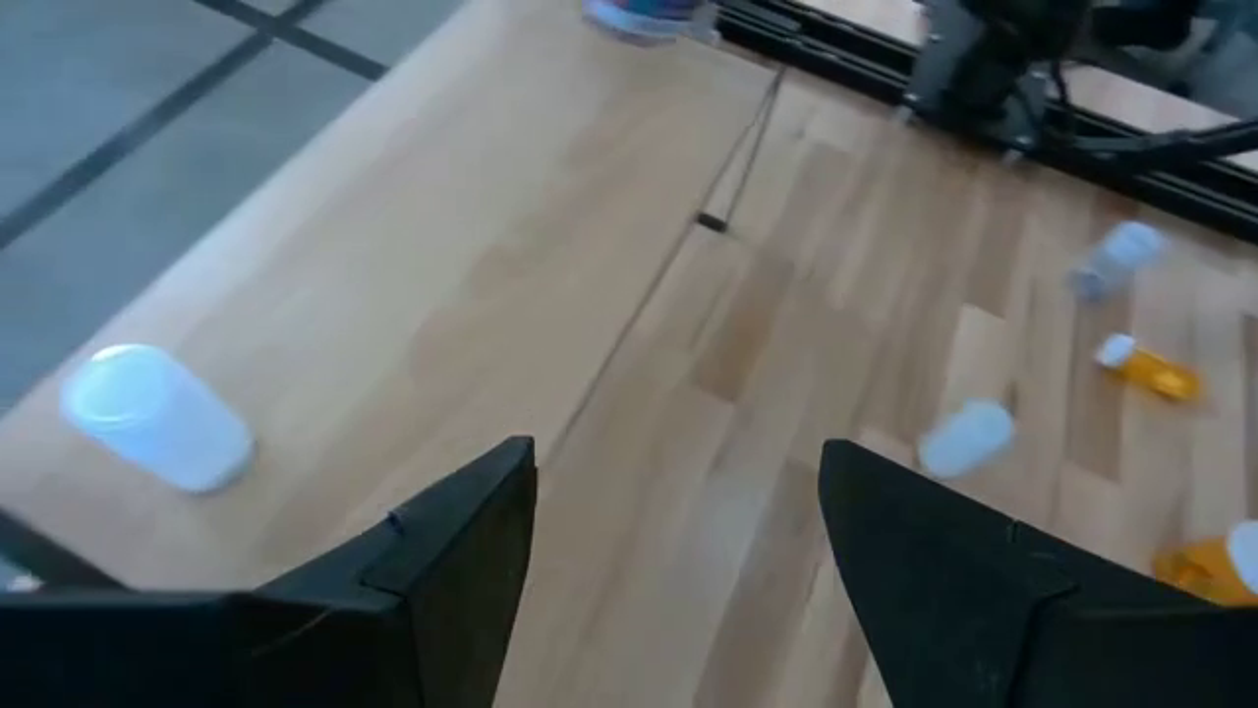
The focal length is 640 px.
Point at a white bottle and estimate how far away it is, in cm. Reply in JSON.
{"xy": [142, 406], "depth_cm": 19.6}
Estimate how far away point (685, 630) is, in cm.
37.2
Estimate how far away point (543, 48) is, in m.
0.380
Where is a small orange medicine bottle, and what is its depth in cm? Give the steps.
Pixel: (1133, 362)
Edges: (1103, 344), (1196, 395)
Apparent size = sqrt((1196 - 1103)**2 + (395 - 344)**2) = 106 px
Real size ~ 7.6 cm
Distance = focal length * real size / apparent size = 640 * 7.6 / 106 = 45.9 cm
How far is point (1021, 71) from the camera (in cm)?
55.3
